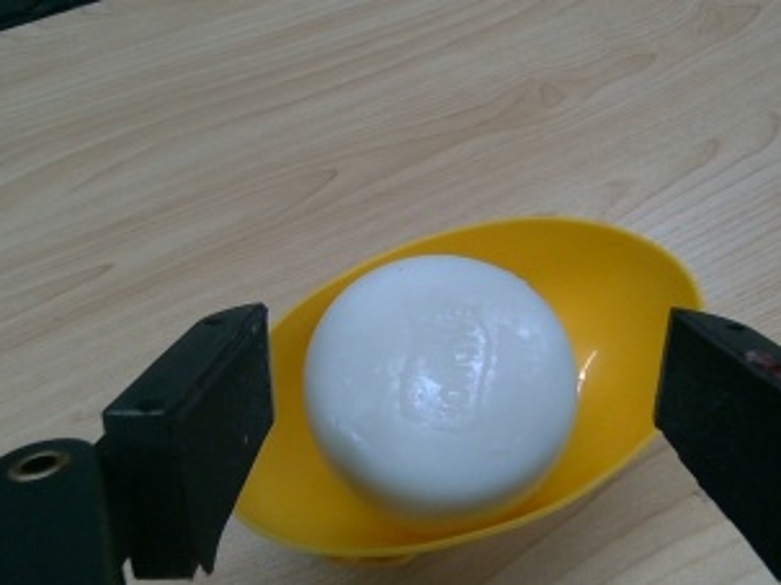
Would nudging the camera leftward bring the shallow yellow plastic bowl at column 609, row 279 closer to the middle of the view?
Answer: no
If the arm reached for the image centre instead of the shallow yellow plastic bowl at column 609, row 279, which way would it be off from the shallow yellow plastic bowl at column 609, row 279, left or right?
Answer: left
